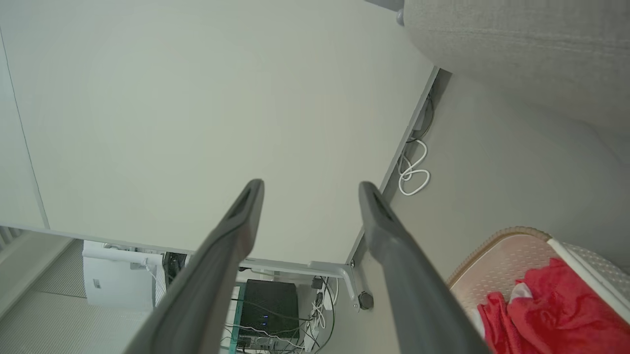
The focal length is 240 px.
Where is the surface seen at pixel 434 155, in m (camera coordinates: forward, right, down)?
(0.740, 0.375, -0.065)

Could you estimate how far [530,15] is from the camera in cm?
16.0

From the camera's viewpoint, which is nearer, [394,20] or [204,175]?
[394,20]

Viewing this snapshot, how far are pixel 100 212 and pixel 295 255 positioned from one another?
725 millimetres

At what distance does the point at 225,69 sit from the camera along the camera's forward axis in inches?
24.99

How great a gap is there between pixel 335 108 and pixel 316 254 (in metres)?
0.620

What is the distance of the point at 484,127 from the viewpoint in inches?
22.87

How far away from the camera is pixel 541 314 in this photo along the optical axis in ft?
0.990

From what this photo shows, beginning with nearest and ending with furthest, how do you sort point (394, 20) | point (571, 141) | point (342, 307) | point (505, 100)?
point (571, 141)
point (505, 100)
point (394, 20)
point (342, 307)

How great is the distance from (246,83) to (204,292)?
679 millimetres

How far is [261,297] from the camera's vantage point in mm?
2110

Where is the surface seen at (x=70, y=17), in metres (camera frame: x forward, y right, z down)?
(0.534, -0.584, -0.381)

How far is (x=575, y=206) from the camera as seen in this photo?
37.6cm

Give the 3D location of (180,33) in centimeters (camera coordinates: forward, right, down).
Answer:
(58.2, -32.8, -35.5)

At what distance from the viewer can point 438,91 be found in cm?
76.6

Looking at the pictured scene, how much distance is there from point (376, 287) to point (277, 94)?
0.788 m

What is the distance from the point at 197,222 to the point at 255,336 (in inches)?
48.78

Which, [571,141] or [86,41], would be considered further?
[86,41]

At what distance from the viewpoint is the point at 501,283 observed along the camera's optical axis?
412mm

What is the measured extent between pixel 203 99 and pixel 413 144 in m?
0.697

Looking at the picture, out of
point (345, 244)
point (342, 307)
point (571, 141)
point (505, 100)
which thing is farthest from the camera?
point (342, 307)

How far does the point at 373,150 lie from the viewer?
800 mm

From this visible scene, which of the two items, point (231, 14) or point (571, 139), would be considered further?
point (231, 14)
